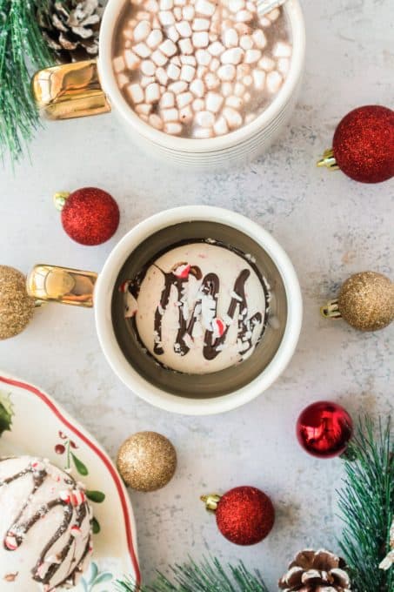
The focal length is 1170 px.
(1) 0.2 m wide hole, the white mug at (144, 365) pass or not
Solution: yes
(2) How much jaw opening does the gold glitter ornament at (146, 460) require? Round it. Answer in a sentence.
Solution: I'd put it at 0.03 m.
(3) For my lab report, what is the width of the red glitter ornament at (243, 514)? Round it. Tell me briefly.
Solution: 0.03 m or so.
